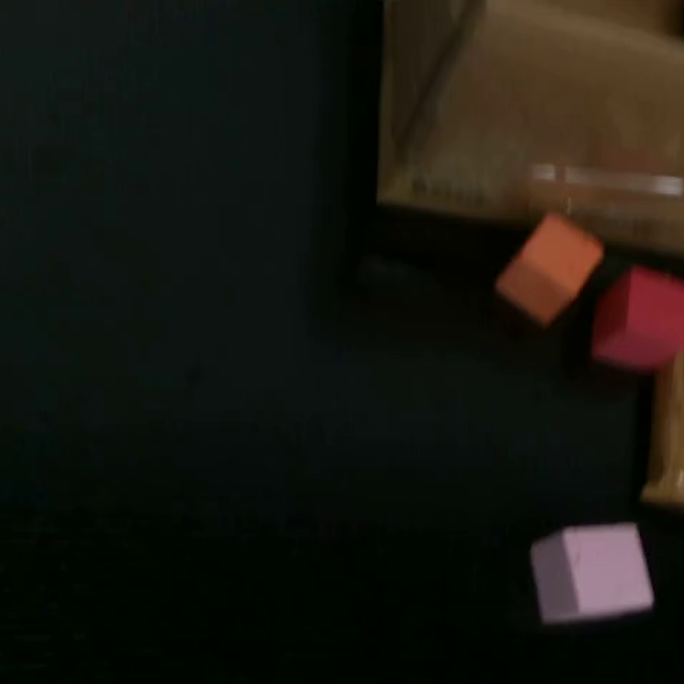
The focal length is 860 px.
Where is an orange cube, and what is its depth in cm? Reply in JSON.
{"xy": [542, 281], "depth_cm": 42.7}
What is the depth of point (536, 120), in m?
0.375
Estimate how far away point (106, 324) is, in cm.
37.4
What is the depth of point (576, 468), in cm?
42.3
